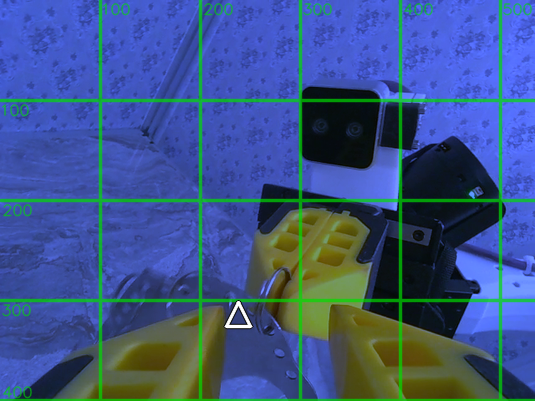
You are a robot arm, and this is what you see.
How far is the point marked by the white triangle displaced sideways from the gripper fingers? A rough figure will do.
12 millimetres left
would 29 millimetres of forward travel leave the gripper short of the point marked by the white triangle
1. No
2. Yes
1
